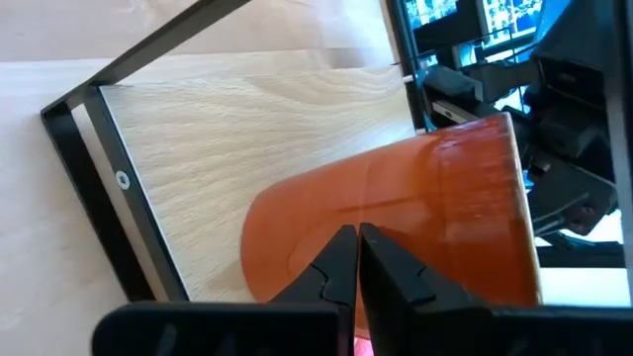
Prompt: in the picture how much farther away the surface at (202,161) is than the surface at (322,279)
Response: Roughly 3.2 inches.

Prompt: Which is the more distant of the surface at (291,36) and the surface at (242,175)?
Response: My answer is the surface at (291,36).

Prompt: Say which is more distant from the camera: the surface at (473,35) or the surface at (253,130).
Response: The surface at (473,35) is further away.

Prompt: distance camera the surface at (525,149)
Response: Looks like 6.9 inches.

